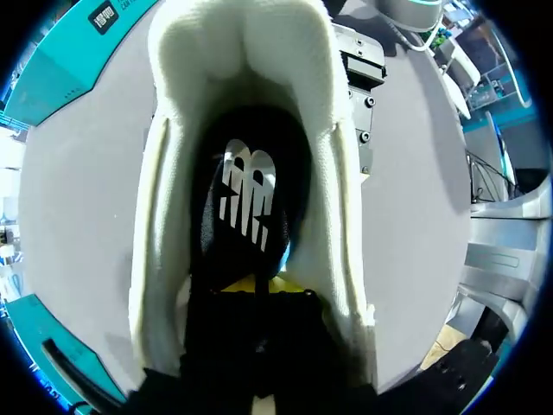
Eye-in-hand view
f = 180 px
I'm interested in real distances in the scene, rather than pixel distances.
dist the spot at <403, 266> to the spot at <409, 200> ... 71 millimeters
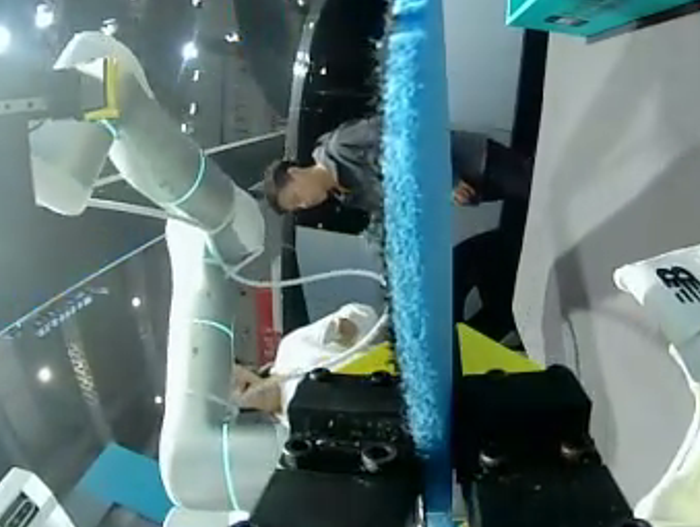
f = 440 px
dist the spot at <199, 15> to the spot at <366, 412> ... 6330 millimeters
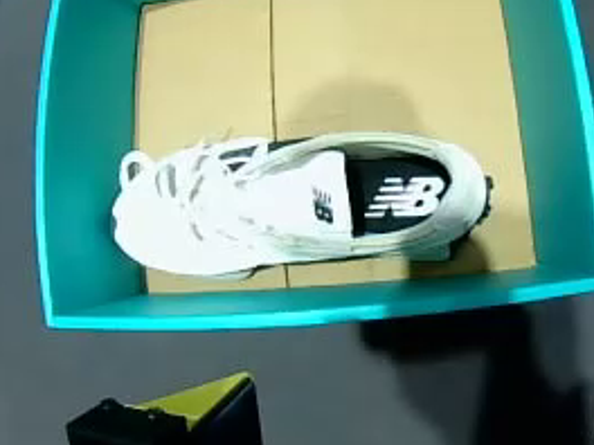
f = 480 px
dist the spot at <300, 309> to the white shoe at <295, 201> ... 69 millimeters
